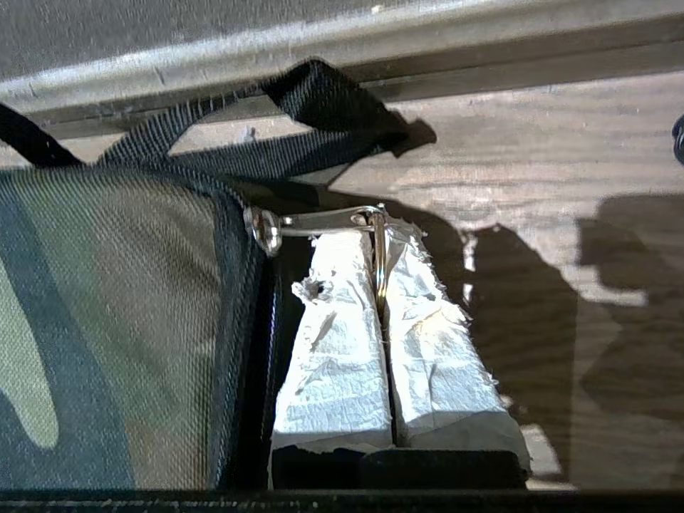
What distance separates point (482, 79) from point (620, 77)?
(A) 0.066 m
(B) 0.038 m
(A) 0.066 m

In this image, is point (655, 407) over 0.4 m away from the camera?
(A) Yes
(B) No
(B) No

Say how much deeper point (389, 146) sits than point (234, 189).
(A) 0.163 m
(B) 0.087 m
(C) 0.303 m
(D) 0.047 m
(A) 0.163 m

depth of point (548, 31)
(A) 0.097 m
(B) 0.048 m
(C) 0.195 m
(C) 0.195 m

How far is it from point (389, 146) over to point (643, 357)?
(A) 0.172 m
(B) 0.364 m
(A) 0.172 m

what depth is point (643, 357) at
(A) 0.229 m
(B) 0.482 m
(A) 0.229 m

Say the depth of point (620, 77).
(A) 0.463 m
(B) 0.327 m
(C) 0.162 m
(D) 0.230 m
(D) 0.230 m

